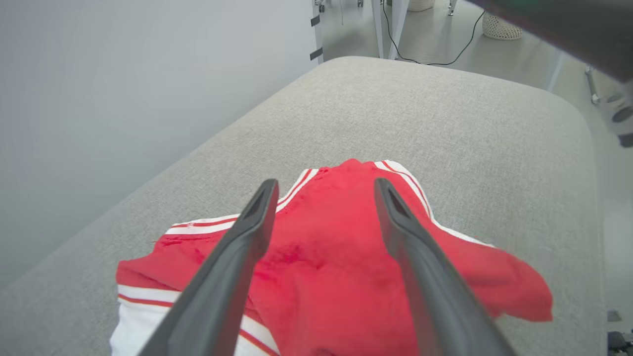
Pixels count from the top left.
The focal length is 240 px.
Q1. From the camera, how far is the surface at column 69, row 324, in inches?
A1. 7.5 in

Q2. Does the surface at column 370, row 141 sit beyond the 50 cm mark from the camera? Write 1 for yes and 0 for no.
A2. 0

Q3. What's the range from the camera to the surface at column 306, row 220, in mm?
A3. 204 mm

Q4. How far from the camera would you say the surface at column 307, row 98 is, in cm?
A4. 43.5 cm

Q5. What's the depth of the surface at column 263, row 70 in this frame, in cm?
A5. 65.3 cm

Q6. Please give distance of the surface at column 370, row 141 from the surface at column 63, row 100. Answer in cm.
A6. 48.1 cm

